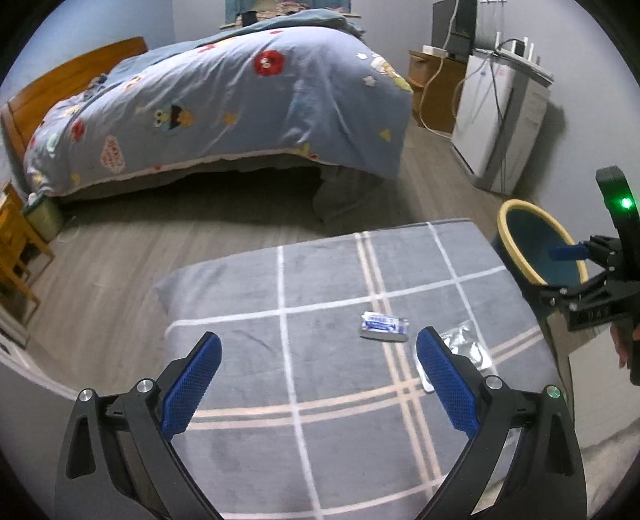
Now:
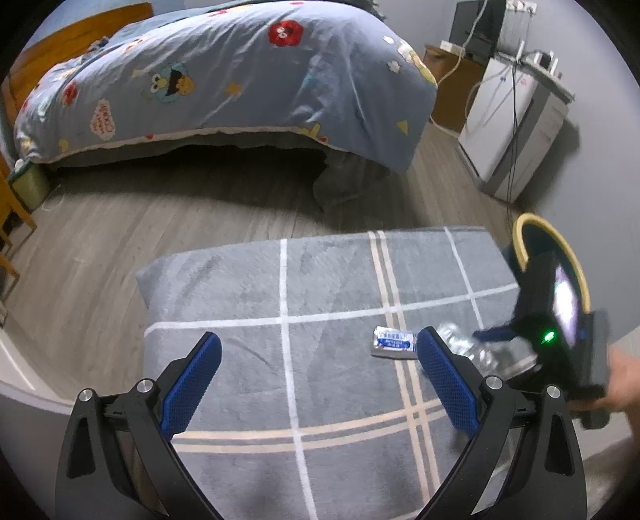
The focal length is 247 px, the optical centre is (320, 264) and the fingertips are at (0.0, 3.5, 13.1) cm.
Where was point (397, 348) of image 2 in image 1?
[383, 330]
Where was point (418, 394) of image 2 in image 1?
[406, 371]
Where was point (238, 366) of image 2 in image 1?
[244, 351]
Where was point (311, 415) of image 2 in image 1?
[307, 391]
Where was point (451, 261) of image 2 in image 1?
[434, 250]
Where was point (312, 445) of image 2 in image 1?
[309, 419]
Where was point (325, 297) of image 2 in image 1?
[317, 290]
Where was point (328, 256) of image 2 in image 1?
[319, 256]
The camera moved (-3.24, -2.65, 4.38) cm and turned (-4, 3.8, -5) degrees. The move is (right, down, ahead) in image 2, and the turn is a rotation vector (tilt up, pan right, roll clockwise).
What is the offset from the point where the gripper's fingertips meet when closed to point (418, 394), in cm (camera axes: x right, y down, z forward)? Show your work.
In image 1: (406, 371)
Lens distortion: too large to triangulate
Depth by eye ≈ 22.1 cm
Right of the camera ≈ 10.4 cm
Down from the camera ≈ 13.8 cm
Offset = (right, down, depth) − fingertips = (10.4, 13.8, 22.1) − (0.0, 3.5, 13.1) = (10.4, 10.3, 9.0) cm
Would the fingertips close on that exact spot? no
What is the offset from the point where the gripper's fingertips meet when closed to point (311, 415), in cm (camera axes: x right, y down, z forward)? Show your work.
In image 1: (307, 391)
Lens distortion: too large to triangulate
Depth by eye ≈ 20.2 cm
Right of the camera ≈ -0.9 cm
Down from the camera ≈ 14.3 cm
Offset = (right, down, depth) − fingertips = (-0.9, 14.3, 20.2) − (0.0, 3.5, 13.1) = (-0.9, 10.8, 7.1) cm
Would the fingertips close on that exact spot? no
